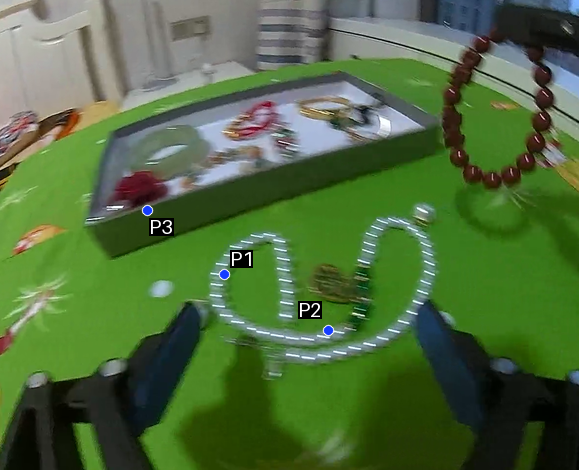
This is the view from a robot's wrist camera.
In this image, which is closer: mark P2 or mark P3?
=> mark P2
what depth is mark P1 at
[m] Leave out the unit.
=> 0.169
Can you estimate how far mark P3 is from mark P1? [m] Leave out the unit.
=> 0.064
